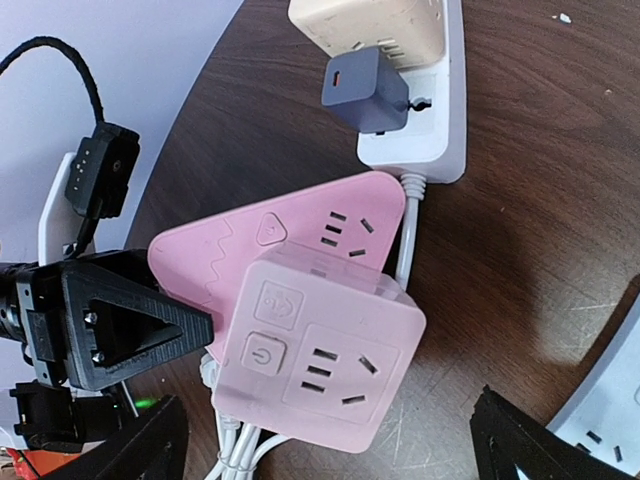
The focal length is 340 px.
Does `assert z(the pink triangular socket strip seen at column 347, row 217) <= z(the adapter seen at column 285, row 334)` pass, with z the distance along the camera's optical axis? Answer: No
Would the adapter need a longer hook than the pink triangular socket strip to pull it in to the camera? Answer: No
If you index the photo as a matrix with rows counted from the top, does the adapter sit in a later row than the pink triangular socket strip? Answer: Yes
Would a line sliding down from the top of the photo reach the adapter before the pink triangular socket strip? Answer: No
